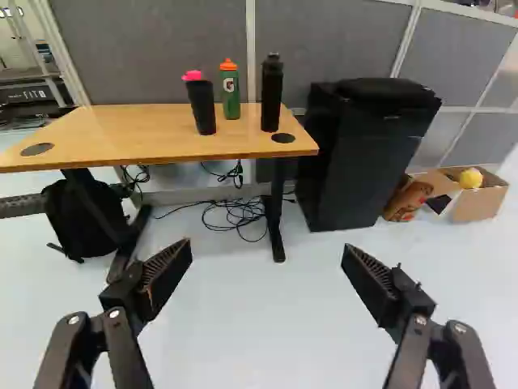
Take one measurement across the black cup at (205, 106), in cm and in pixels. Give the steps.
Actual size ≈ 7.5 cm
Edge pixels: (192, 108), (213, 106)
Size in the image = sqrt((213 - 192)^2 + (108 - 106)^2) = 21 px
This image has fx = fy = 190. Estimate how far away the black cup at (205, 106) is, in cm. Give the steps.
Distance = focal length * actual size / size in the image = 190 * 7.5 / 21 = 67.9 cm
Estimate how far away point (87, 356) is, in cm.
9.8
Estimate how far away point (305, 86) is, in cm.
112.2
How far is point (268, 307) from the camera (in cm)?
89.4
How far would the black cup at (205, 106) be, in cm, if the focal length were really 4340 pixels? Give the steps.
Distance = focal length * actual size / size in the image = 4340 * 7.5 / 21 = 1550.0 cm
